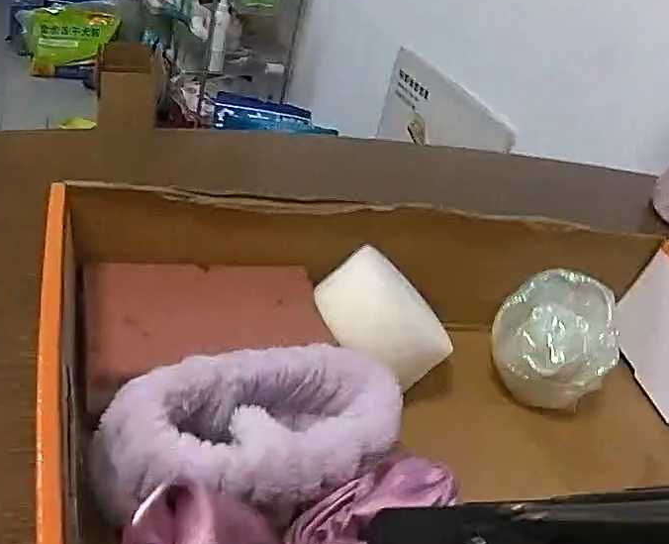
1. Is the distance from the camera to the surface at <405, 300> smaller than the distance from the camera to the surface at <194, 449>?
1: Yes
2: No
2
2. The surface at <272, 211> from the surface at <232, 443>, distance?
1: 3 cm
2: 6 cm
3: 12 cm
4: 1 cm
3
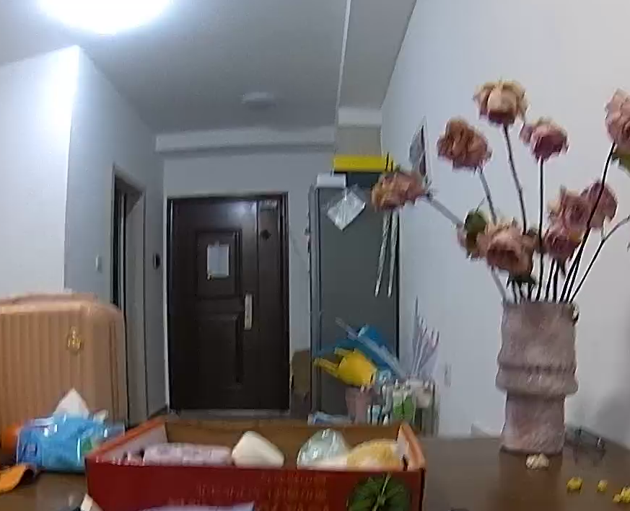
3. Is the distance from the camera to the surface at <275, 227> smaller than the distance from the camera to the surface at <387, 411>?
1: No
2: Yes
1
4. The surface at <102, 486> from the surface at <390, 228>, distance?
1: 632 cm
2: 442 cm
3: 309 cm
3
